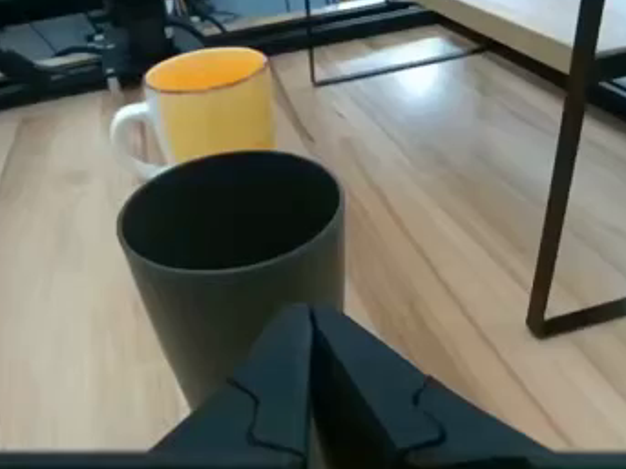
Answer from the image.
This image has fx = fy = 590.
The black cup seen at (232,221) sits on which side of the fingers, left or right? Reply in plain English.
To grasp the black cup seen at (232,221), the jaws have to slide left.
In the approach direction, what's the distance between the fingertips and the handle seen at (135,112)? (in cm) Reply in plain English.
Moving straight along its axis, the tool tip reaches the level of the handle seen at (135,112) after 31.2 cm.
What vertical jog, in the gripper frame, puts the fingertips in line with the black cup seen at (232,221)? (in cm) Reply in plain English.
In the tool frame, the vertical correction needed to align with the black cup seen at (232,221) is 2.7 cm down.
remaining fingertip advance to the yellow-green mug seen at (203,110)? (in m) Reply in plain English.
Along the gripper's pointing direction, the yellow-green mug seen at (203,110) lies ahead of the fingertips by 0.292 m.
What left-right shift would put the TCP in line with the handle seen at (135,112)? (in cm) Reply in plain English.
The sideways correction needed to align the end effector with the handle seen at (135,112) is 9.4 cm left.
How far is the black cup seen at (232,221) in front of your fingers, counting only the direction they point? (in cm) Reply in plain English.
The approach-axis offset between the TCP and the black cup seen at (232,221) is 13.0 cm.
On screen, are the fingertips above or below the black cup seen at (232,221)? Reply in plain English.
The fingertips appear below the black cup seen at (232,221) in the image.
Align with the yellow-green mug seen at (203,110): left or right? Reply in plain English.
With respect to the fingers, the yellow-green mug seen at (203,110) is located on the left.
